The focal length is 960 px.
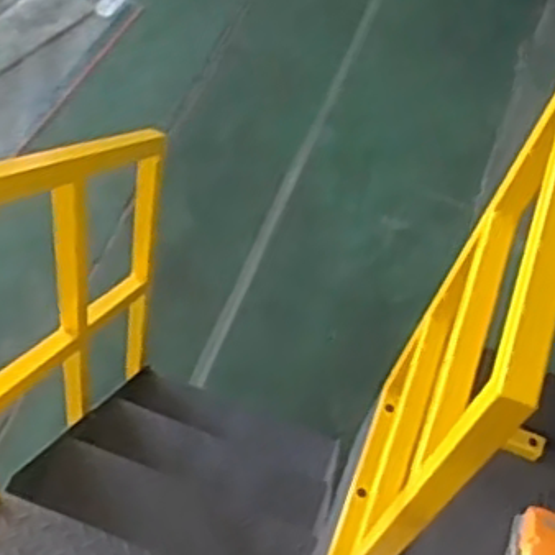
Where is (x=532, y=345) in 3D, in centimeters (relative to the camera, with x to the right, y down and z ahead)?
(25.9, 7.0, 96.7)

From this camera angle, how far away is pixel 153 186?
2134 mm

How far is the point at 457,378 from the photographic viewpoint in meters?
1.406

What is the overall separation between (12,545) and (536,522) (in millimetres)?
1007

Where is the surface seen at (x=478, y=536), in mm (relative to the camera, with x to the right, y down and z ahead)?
(403, 516, 1868)

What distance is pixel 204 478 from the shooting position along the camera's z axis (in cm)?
254.3

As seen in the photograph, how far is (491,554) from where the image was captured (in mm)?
1877

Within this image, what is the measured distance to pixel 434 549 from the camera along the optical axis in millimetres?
1824

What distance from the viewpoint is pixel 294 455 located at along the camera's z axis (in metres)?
2.668

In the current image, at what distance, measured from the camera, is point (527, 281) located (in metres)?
1.033

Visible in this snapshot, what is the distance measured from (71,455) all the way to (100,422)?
0.529ft

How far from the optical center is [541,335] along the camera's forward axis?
973 mm

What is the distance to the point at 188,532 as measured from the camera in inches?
80.17

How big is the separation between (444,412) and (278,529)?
97.5cm

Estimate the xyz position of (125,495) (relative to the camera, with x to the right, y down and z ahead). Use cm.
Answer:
(-33.9, 48.5, 209.2)
